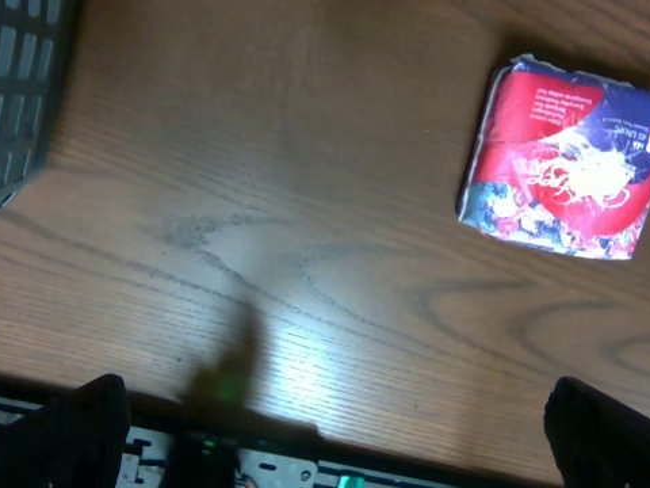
Question: Quick one: depth of pixel 542,128? Measure in inches. Just the number.
Answer: 11.7

Question: How far is pixel 382,442 from me, looking through this camera? Measure in inches. Just the number.
Answer: 16.5

Question: Taking depth into account, what's the distance between pixel 41,442 and pixel 542,128? Measure in inches. Just the number.
Answer: 12.5

Question: is pixel 100,354 further away than 30 inches from cam
Answer: no

Question: What's the distance between pixel 100,354 and pixel 607,106? Measure in inches. Just the number.
Answer: 17.2

Question: What distance separates pixel 45,298 from the camera? Measure in inches. Just the number.
Answer: 14.4

